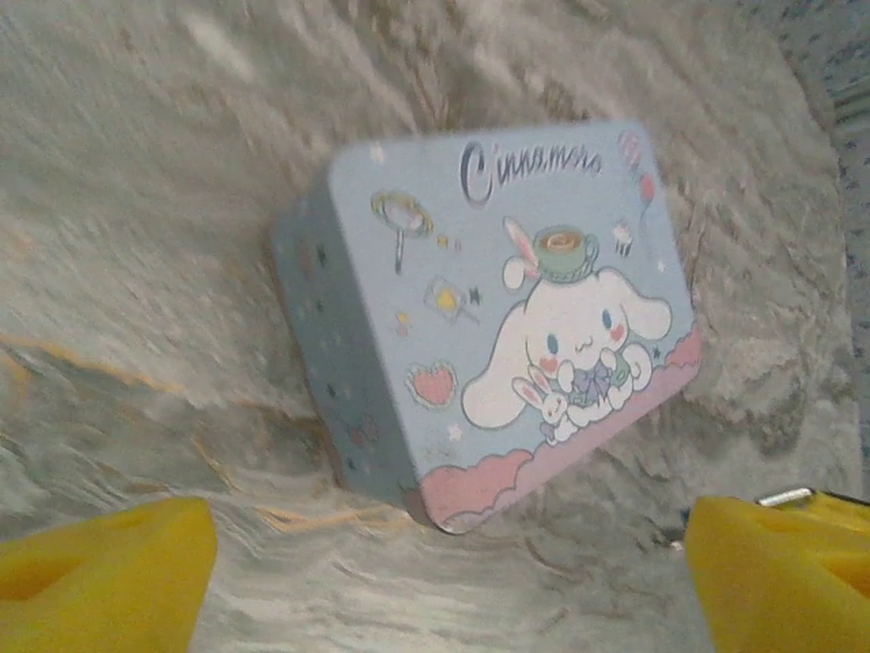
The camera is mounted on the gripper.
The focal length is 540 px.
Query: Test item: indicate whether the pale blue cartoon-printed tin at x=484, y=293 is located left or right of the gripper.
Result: Right.
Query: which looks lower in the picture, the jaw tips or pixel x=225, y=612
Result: Pixel x=225, y=612.
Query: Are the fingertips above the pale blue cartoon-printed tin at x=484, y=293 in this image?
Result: No.
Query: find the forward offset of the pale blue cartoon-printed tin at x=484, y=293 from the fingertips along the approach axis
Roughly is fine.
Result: 0.10 m.
